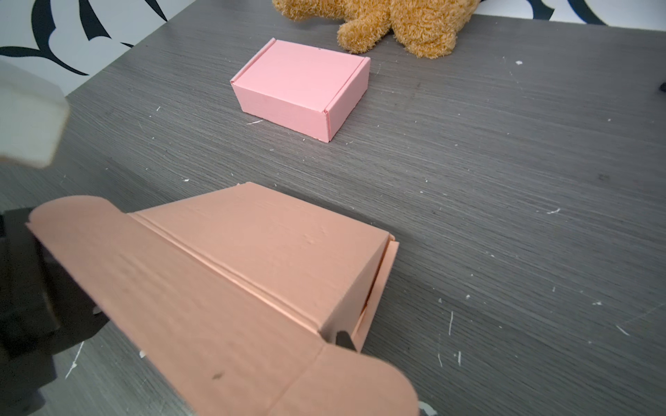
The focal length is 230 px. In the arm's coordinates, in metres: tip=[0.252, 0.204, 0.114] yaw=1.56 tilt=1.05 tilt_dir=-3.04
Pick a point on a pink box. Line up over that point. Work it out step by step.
Pink box: at (301, 85)
Where the gripper would land: (315, 343)
Error right in the picture ≈ -0.027 m
Error up in the picture ≈ 0.264 m
Picture right, in the arm's axes = (cos(yaw), sin(yaw)) = (cos(1.56), sin(1.56)) = (0.011, 1.000)
Picture up, in the arm's axes = (-sin(yaw), cos(yaw)) = (-1.000, 0.011)
Move = error right × picture right + error up × picture up = -0.027 × (0.011, 1.000) + 0.264 × (-1.000, 0.011) = (-0.264, -0.024) m
Goal = tip + move = (0.252, 0.204) + (-0.264, -0.024) = (-0.012, 0.180) m
Length of the move = √((-0.264)² + (-0.024)²) = 0.265 m
Lined up to begin with (within 0.02 m)? 0.265 ≥ 0.02, so no
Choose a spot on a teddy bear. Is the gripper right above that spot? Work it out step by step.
Teddy bear: at (426, 23)
Where the gripper would land: (315, 343)
Error right in the picture ≈ 0.138 m
Error up in the picture ≈ 0.349 m
Picture right, in the arm's axes = (cos(yaw), sin(yaw)) = (cos(1.56), sin(1.56)) = (0.011, 1.000)
Picture up, in the arm's axes = (-sin(yaw), cos(yaw)) = (-1.000, 0.011)
Move = error right × picture right + error up × picture up = 0.138 × (0.011, 1.000) + 0.349 × (-1.000, 0.011) = (-0.347, 0.142) m
Goal = tip + move = (0.252, 0.204) + (-0.347, 0.142) = (-0.095, 0.346) m
Length of the move = √((-0.347)² + 0.142²) = 0.375 m
Lined up (within 0.02 m)? 0.375 ≥ 0.02, so no
